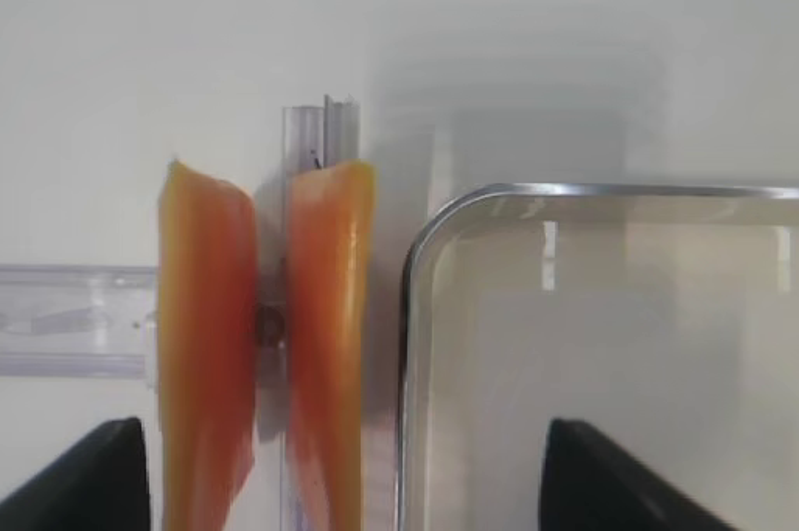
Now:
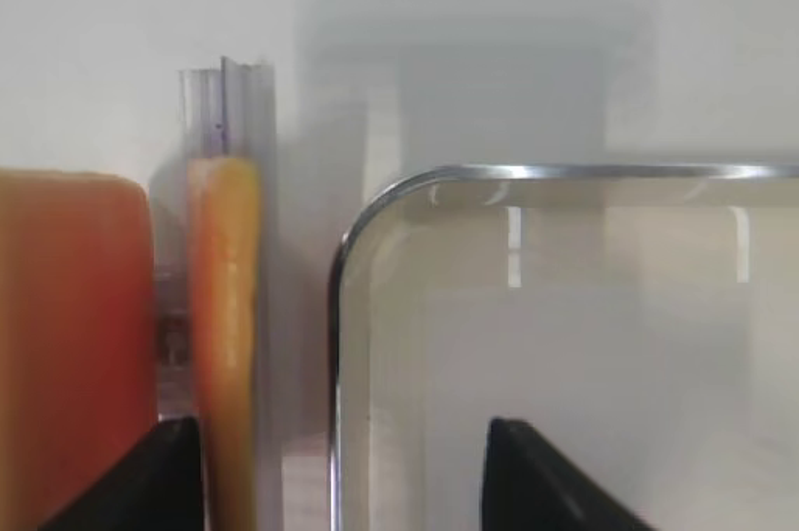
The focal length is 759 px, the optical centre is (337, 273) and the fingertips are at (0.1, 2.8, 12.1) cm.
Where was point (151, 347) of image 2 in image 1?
[252, 331]
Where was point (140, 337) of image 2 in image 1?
[246, 322]
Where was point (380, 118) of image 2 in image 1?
[442, 145]
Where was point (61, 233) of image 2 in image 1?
[218, 221]
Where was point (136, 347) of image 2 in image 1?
[244, 330]
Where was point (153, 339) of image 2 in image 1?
[253, 325]
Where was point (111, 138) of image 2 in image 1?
[225, 161]
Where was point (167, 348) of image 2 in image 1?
[263, 333]
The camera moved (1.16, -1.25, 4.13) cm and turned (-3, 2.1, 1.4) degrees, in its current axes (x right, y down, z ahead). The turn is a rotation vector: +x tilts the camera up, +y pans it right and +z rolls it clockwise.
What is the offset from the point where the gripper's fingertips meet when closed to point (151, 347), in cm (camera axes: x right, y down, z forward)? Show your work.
In image 1: (252, 331)
Lens distortion: small
Without the rotation = (252, 331) rotated by (3, -2.1, -1.4) degrees = (225, 294)
Shift in x = 225 − 151 = 74 px
Pixels from centre = 225 − 337 = -112 px
Depth = (focal length × move right − pixels from centre × move ahead) / shift = (759 × 1.16 − (-112) × 4.13) / 74 = (880.44 − (-462.56)) / 74 = 1343 / 74 = 18.1 cm
Right of the camera = (x − centre x) × depth / focal length = (151 − 337) × 18.1 / 759 = -4.4 cm
Down from the camera = (y − centre y) × depth / focal length = (347 − 273) × 18.1 / 759 = 1.8 cm
Offset = (right, down, depth) − fingertips = (-4.4, 1.8, 18.1) − (0.1, 2.8, 12.1) = (-4.5, -1.0, 6.0) cm
If I closed now, would that point be between the fingertips? no
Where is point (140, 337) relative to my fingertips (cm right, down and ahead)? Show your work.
In image 1: (246, 322)
Lens distortion: small
Without the rotation = (246, 322) rotated by (3, -2.1, -1.4) degrees = (219, 285)
Shift in x = 219 − 140 = 79 px
Pixels from centre = 219 − 337 = -118 px
Depth = (focal length × move right − pixels from centre × move ahead) / shift = (759 × 1.16 − (-118) × 4.13) / 79 = (880.44 − (-487.34)) / 79 = 1367.78 / 79 = 17.3 cm
Right of the camera = (x − centre x) × depth / focal length = (140 − 337) × 17.3 / 759 = -4.5 cm
Down from the camera = (y − centre y) × depth / focal length = (337 − 273) × 17.3 / 759 = 1.5 cm
Offset = (right, down, depth) − fingertips = (-4.5, 1.5, 17.3) − (0.1, 2.8, 12.1) = (-4.6, -1.3, 5.2) cm
If I closed now, would that point be between the fingertips? no
